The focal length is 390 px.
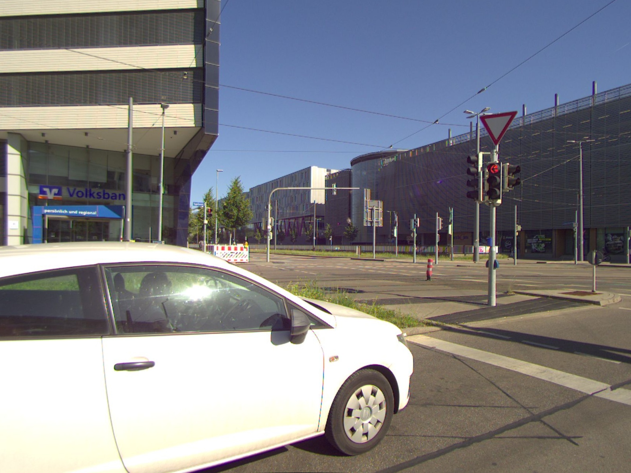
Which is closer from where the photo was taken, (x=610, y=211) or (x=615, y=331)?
(x=615, y=331)

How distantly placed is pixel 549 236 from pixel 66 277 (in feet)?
239

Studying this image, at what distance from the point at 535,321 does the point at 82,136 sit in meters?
30.6

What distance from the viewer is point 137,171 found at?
118 feet

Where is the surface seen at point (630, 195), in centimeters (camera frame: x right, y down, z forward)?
(4305, -541, 5438)

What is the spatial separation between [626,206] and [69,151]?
66.9 metres

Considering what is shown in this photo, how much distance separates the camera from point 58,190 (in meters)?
29.1

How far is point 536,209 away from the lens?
6502 centimetres

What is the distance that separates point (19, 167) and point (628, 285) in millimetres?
34633

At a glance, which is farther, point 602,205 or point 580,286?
point 602,205

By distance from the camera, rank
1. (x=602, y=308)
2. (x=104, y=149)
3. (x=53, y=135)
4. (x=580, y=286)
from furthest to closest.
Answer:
1. (x=104, y=149)
2. (x=53, y=135)
3. (x=580, y=286)
4. (x=602, y=308)

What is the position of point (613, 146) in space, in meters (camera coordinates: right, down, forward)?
(41.78, -12.09, 55.83)

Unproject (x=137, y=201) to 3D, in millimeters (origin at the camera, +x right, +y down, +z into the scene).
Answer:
(-15140, -2896, 32617)

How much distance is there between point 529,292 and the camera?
10738mm

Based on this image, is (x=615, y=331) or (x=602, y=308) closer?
(x=615, y=331)

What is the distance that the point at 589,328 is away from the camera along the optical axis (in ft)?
22.4

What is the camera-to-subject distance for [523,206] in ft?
221

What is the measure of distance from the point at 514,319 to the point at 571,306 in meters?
2.57

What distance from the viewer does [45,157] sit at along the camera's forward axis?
2884cm

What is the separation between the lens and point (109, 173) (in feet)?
114

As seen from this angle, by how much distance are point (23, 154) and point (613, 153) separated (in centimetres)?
6920

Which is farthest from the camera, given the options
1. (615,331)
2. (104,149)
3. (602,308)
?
(104,149)

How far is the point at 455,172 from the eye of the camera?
79.7 meters
